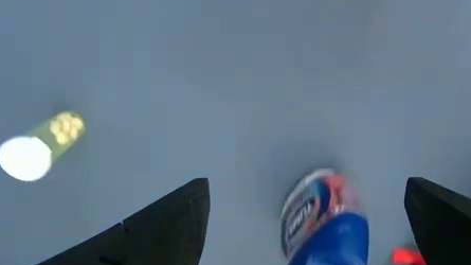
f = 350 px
<question>To end up at the blue bottle at 324,224, should the white cap at 23,154 be nudged left or right?</question>
<answer>right</answer>
<question>On the screen, to get to the blue bottle at 324,224, which vertical direction does the white cap at 23,154 need to take?</question>
<answer>down</answer>
